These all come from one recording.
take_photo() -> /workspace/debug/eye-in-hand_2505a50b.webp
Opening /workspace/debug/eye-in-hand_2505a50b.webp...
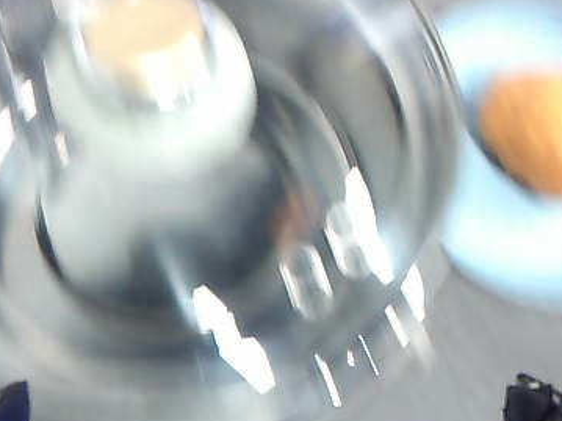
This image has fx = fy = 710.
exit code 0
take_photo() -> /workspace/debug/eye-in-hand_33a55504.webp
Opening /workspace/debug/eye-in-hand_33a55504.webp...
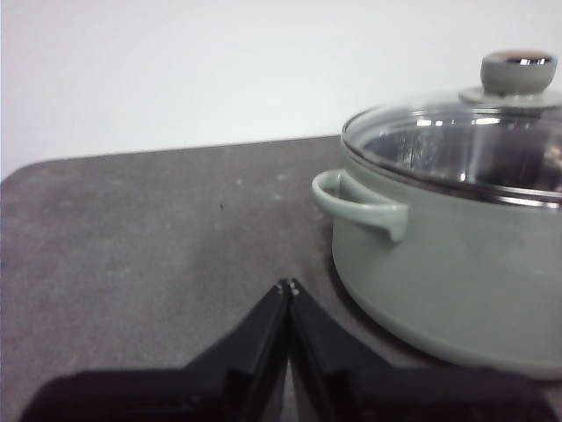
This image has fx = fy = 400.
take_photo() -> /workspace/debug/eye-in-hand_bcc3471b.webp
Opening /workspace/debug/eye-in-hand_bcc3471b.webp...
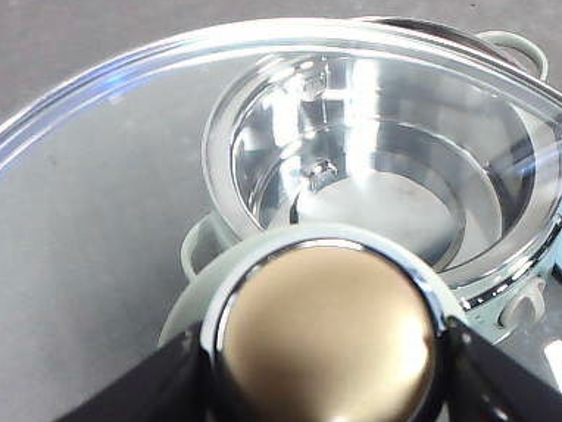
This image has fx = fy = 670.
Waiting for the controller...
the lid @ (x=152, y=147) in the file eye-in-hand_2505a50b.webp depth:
256 mm
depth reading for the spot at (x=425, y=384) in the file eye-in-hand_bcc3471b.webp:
109 mm
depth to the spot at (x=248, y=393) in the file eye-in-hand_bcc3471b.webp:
108 mm
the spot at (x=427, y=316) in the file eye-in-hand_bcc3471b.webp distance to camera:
113 mm
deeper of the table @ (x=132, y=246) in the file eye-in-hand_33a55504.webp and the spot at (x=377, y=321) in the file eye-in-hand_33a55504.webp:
the table @ (x=132, y=246) in the file eye-in-hand_33a55504.webp
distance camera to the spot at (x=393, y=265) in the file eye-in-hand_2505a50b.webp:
276 mm
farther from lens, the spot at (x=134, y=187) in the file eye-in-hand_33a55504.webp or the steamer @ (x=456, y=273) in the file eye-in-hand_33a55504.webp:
the spot at (x=134, y=187) in the file eye-in-hand_33a55504.webp
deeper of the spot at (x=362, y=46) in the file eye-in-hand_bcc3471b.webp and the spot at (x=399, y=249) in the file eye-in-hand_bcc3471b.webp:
the spot at (x=362, y=46) in the file eye-in-hand_bcc3471b.webp
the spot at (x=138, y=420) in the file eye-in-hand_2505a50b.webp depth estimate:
260 mm
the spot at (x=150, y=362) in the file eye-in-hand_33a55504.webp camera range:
294 mm
